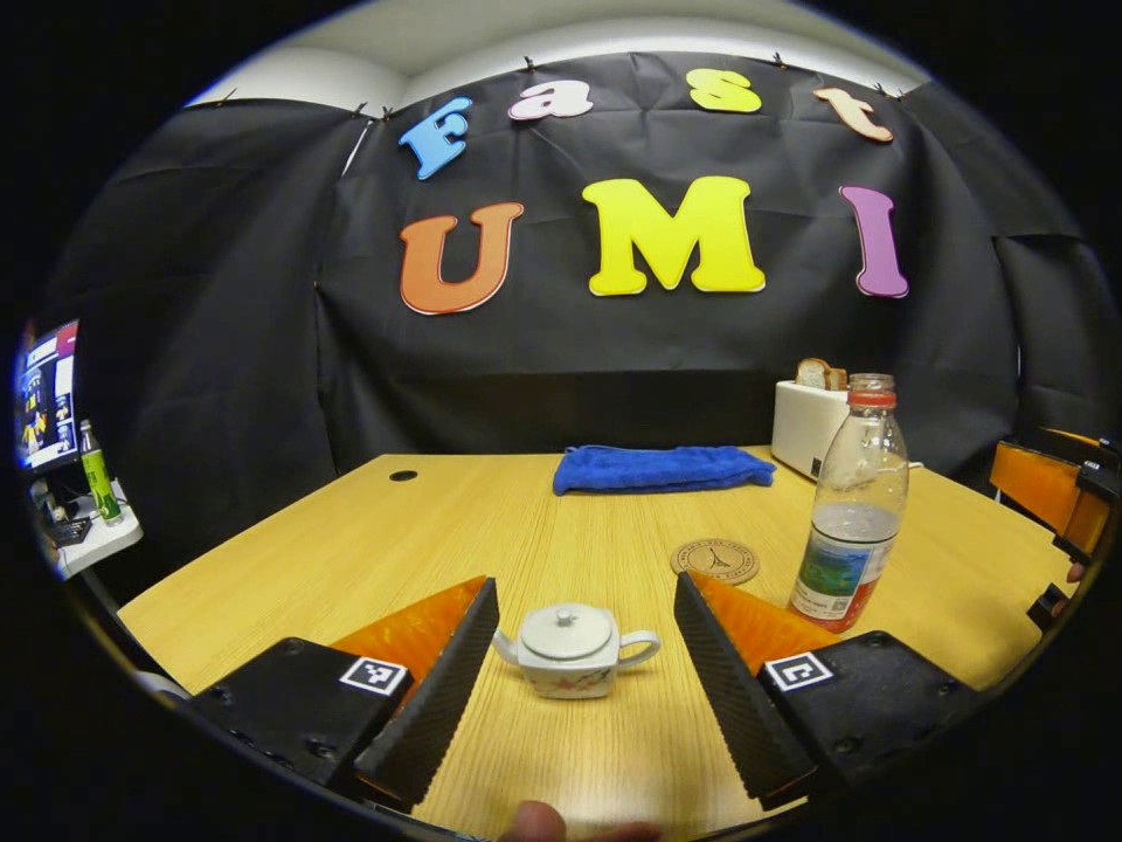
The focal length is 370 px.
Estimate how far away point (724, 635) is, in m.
0.091
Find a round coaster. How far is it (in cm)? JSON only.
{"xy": [715, 557], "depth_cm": 34.1}
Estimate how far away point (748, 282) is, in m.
0.609
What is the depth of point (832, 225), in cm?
53.4
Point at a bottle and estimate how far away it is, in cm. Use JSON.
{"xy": [866, 466], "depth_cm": 16.7}
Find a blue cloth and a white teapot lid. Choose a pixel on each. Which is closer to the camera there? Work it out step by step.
Blue cloth: at (596, 469), depth ≈ 57.1 cm
White teapot lid: at (565, 629), depth ≈ 17.4 cm
Depths: 17.4 < 57.1
Answer: white teapot lid
